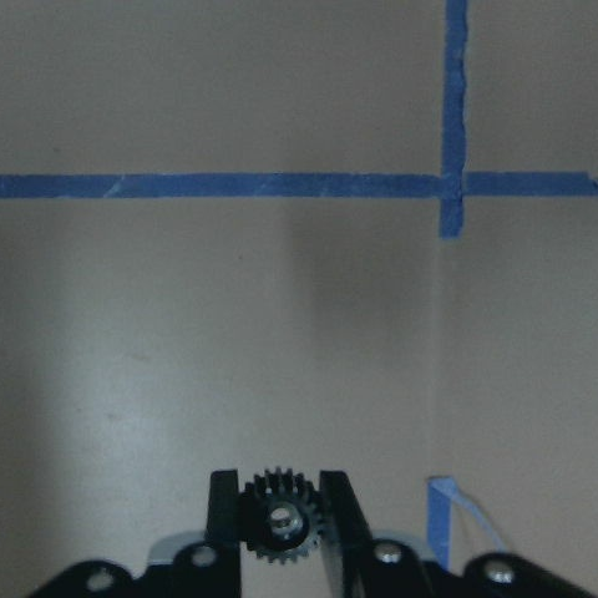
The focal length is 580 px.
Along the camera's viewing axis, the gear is 0.155 m out.
